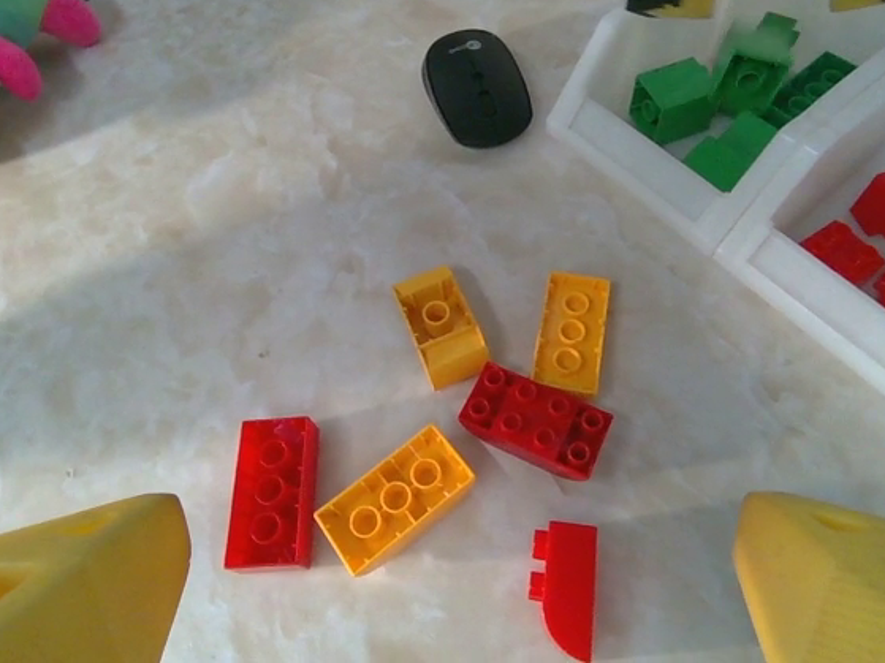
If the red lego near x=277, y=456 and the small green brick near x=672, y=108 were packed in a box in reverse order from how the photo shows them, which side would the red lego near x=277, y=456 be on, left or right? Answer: Right
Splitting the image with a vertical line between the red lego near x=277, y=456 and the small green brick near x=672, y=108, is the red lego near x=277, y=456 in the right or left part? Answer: Left
